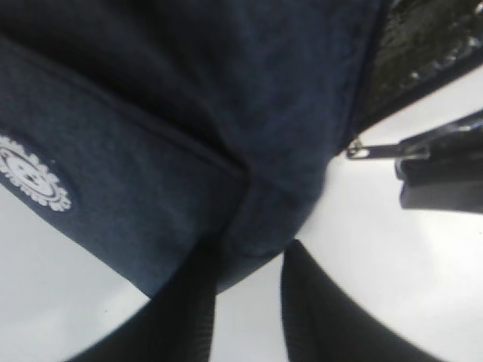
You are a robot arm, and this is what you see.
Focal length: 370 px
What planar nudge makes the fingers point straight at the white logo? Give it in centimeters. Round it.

left: 7 cm, up: 3 cm

